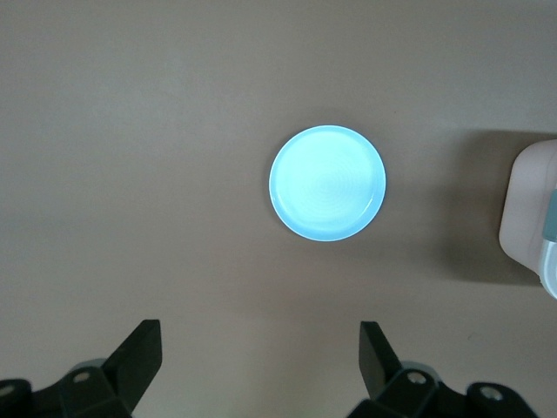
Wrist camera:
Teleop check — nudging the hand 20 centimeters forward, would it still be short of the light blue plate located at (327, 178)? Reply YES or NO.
YES.
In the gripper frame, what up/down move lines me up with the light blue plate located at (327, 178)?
Up: 8.3 centimeters.
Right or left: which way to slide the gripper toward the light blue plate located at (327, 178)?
right
